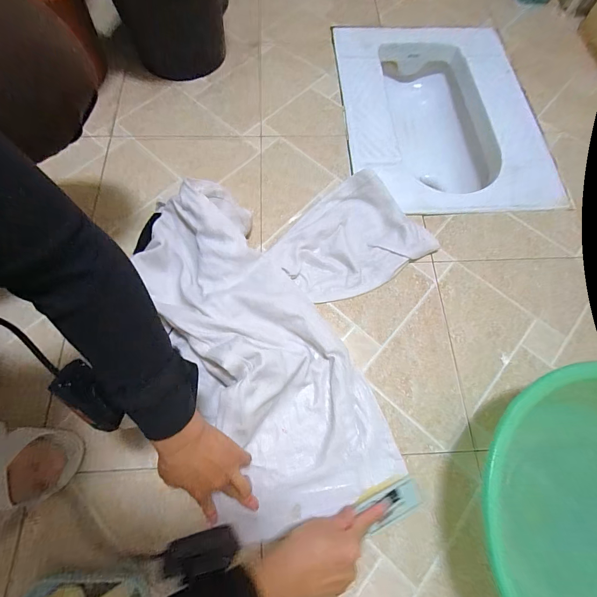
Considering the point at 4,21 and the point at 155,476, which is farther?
the point at 155,476

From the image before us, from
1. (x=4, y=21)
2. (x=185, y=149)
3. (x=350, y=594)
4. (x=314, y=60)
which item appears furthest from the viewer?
(x=314, y=60)

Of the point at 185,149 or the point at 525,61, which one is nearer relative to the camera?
the point at 185,149

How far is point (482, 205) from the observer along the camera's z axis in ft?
1.958

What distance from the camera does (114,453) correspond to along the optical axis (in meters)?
0.428

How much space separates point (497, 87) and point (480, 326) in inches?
22.86

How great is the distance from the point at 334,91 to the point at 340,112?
55mm

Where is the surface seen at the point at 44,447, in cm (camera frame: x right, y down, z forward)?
(-32.9, 19.3, 41.0)

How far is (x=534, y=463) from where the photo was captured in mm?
428

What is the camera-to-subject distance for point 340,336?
0.497 m

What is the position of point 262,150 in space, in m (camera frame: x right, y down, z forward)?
(-0.073, -0.301, 0.645)

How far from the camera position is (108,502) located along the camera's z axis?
16.13 inches

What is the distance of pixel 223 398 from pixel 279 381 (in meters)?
0.077

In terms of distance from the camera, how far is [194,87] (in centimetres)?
68.8

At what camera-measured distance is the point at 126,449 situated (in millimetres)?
430

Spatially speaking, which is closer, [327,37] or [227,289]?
[227,289]

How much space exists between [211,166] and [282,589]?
642mm

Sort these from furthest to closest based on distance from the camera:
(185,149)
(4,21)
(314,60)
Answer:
(314,60), (185,149), (4,21)

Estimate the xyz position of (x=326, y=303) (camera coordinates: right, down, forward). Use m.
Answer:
(0.045, 0.008, 0.514)

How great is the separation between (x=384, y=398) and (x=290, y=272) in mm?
240

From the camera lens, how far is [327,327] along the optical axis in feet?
1.626

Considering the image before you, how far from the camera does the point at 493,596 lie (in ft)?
1.277

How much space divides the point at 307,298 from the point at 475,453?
1.063 feet
